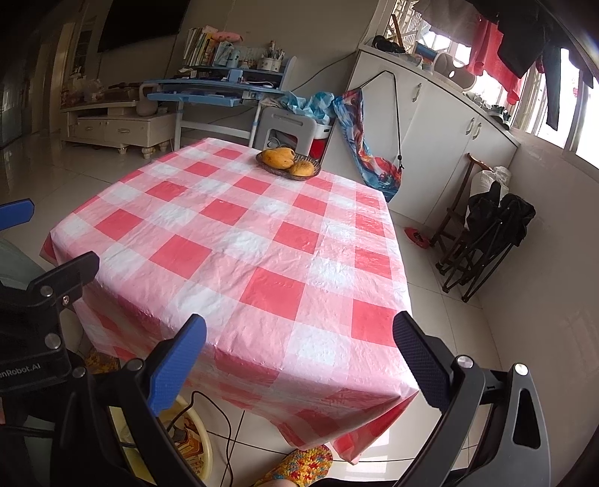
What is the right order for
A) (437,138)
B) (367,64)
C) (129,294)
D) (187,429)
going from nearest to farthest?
(129,294)
(187,429)
(367,64)
(437,138)

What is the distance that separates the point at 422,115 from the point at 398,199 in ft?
1.879

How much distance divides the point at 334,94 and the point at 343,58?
0.270 m

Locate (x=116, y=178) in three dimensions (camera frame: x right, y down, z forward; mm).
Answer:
(-1124, -448, 1027)

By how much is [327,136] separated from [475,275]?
1203 millimetres

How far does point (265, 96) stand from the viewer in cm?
107.1

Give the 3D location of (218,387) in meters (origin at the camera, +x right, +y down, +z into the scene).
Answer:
(-0.112, 0.187, 0.261)

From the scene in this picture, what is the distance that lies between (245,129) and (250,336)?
1549 millimetres

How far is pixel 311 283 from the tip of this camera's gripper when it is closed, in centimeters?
12.8

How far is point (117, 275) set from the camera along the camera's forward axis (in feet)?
0.593

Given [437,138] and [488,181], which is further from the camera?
[437,138]

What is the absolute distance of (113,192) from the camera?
27.1 cm

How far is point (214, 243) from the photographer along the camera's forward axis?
263 millimetres

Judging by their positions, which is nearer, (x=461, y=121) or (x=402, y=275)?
(x=402, y=275)

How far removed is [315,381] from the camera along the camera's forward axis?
0.563 ft

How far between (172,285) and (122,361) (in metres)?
0.476

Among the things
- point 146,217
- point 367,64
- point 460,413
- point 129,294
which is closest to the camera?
point 460,413

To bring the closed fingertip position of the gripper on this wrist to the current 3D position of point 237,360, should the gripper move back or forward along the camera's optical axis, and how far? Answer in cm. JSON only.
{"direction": "forward", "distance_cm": 4.2}

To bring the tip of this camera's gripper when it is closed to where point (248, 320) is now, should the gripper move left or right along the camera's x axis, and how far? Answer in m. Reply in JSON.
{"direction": "left", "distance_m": 0.048}

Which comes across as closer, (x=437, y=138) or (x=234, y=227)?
(x=234, y=227)

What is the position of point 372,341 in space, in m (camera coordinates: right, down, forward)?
(0.073, 0.091, 0.210)

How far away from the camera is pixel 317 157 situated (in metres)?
1.292

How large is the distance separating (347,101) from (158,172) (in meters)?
1.081

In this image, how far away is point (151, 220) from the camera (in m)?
0.257

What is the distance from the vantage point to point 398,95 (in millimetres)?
968

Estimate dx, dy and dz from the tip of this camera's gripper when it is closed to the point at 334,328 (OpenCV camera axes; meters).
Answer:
(0.033, 0.039, 0.086)

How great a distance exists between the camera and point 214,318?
0.619 ft
